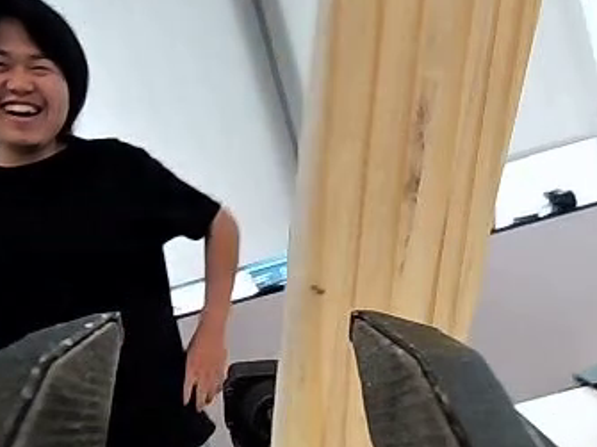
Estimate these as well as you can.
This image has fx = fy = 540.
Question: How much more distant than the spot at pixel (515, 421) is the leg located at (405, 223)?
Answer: 68 millimetres

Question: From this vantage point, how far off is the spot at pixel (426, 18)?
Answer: 128 millimetres

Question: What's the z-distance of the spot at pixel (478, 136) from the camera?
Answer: 134 millimetres

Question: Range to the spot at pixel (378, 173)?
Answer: 129 millimetres

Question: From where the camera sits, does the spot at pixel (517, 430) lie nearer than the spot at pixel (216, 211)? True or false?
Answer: true

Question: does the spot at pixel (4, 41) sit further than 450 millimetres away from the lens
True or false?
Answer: true

